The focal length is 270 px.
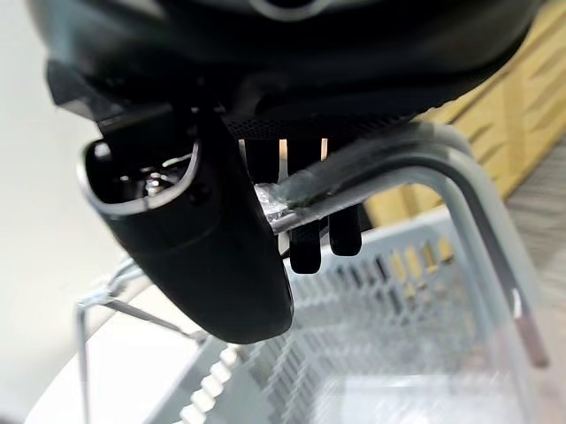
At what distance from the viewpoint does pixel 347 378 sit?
355mm

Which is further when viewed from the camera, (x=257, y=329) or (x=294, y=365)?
(x=294, y=365)

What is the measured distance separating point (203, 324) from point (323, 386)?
364 millimetres

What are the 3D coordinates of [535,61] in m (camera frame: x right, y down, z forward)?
(0.761, -0.482, 0.786)

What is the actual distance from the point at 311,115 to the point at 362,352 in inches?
13.64

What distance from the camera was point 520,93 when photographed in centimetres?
77.9

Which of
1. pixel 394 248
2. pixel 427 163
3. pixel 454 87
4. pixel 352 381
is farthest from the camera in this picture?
pixel 352 381

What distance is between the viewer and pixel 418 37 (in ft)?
0.149

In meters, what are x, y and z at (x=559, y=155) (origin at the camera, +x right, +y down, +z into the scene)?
(1.044, -0.246, 0.992)

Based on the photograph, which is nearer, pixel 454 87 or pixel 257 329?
pixel 454 87

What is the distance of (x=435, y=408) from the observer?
0.957 ft

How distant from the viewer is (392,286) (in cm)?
28.1

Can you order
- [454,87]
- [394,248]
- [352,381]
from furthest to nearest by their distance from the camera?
[352,381]
[394,248]
[454,87]

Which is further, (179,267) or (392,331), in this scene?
(392,331)

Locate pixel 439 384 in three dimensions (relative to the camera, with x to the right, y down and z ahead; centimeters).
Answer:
(17.9, 18.7, 30.3)

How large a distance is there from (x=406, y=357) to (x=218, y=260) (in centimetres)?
34.0

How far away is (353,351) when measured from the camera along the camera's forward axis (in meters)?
0.340

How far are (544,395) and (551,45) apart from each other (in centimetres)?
120.9

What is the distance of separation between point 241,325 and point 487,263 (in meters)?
0.076

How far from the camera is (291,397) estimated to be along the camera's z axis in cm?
34.9

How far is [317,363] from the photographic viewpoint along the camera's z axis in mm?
361

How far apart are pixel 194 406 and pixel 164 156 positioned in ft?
0.938

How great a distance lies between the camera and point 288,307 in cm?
9.6
